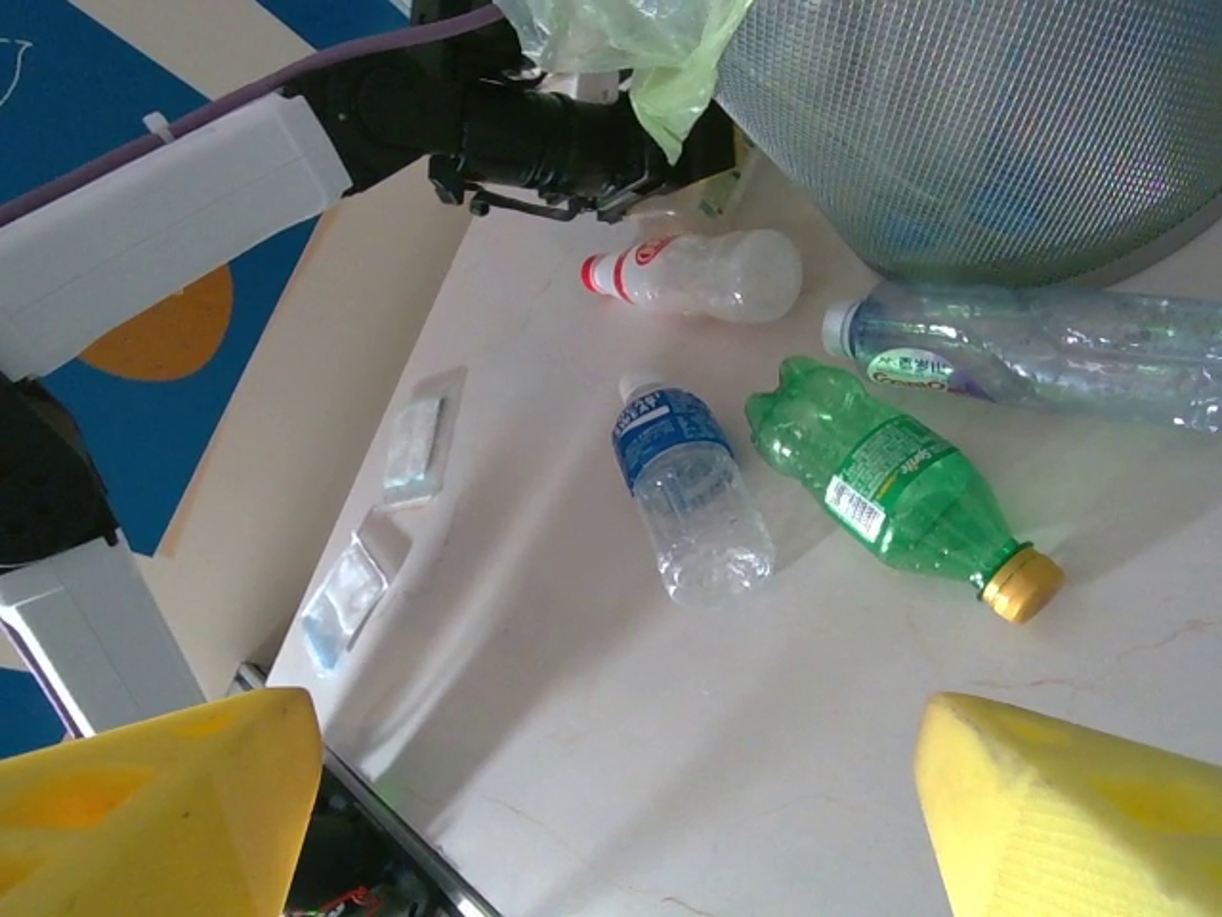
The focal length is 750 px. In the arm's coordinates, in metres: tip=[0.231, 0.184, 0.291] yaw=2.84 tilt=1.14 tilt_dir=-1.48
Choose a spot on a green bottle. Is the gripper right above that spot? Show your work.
Green bottle: pixel (890, 488)
Spot straight below the gripper: (1085, 844)
Offset right in the image ~ -0.028 m
Offset up in the image ~ 0.137 m
Image right, in the arm's axes = (cos(yaw), sin(yaw)) = (cos(2.84), sin(2.84)) = (-0.955, 0.297)
Image up, in the arm's axes = (-sin(yaw), cos(yaw)) = (-0.297, -0.955)
Move = offset right * image right + offset up * image up = -0.028 * (-0.955, 0.297) + 0.137 * (-0.297, -0.955) = (-0.014, -0.139) m
New position = tip + move = (0.231, 0.184) + (-0.014, -0.139) = (0.217, 0.045) m
Length of the move = sqrt((-0.014)**2 + (-0.139)**2) = 0.140 m
Lined up (within 0.02 m)? 0.140 >= 0.02, so no
